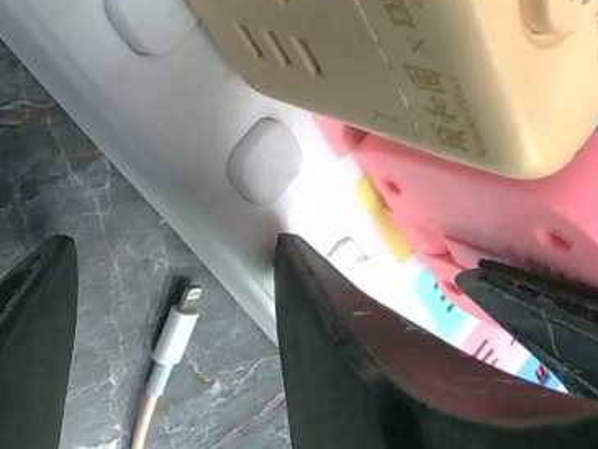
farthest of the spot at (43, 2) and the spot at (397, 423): The spot at (43, 2).
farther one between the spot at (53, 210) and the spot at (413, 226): The spot at (413, 226).
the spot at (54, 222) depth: 14.7 centimeters.
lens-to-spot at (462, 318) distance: 21.8 centimeters.
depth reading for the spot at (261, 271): 15.5 centimeters.
